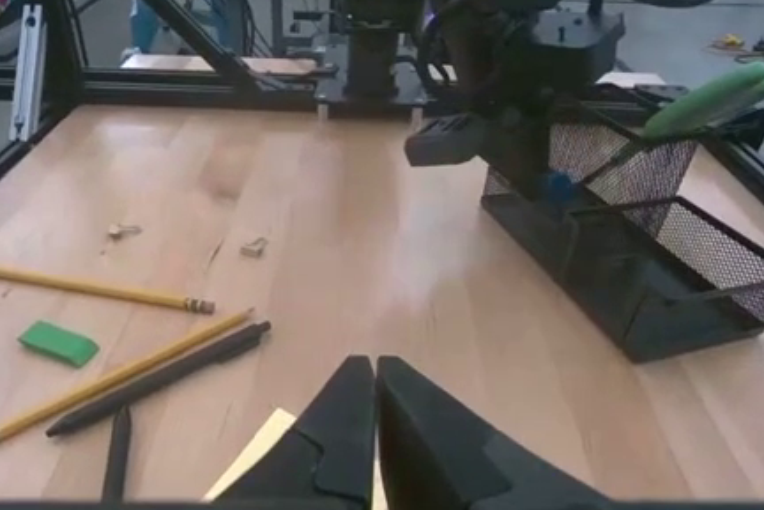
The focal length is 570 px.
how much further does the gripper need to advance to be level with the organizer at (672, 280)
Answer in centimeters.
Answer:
approx. 30.8 centimeters
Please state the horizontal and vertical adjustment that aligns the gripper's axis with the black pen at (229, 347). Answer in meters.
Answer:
0.071 meters to the left; 0.104 meters down
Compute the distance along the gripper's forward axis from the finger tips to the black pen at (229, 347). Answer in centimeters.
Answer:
approx. 22.9 centimeters
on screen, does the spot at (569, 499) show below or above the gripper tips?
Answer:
below
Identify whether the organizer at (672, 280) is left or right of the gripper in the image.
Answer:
right
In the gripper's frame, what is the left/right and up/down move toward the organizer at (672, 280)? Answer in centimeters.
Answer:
25.1 centimeters to the right; 8.7 centimeters down
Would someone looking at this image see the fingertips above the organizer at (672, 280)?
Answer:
no
